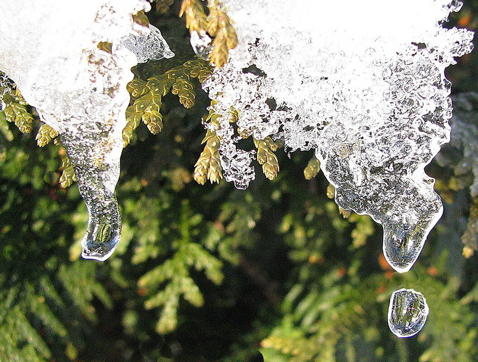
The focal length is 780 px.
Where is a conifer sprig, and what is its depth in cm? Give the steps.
Location: (158, 90)
Edges: (122, 130), (205, 61)
Size in pixels = sqrt((205 - 122)^2 + (130 - 61)^2) = 108 px
Real size ≈ 1.4 cm
Distance from the camera = focal length * real size / size in pixels = 780 * 1.4 / 108 = 10.1 cm
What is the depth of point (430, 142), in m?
0.09
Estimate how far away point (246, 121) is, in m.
0.10
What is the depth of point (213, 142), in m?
0.10
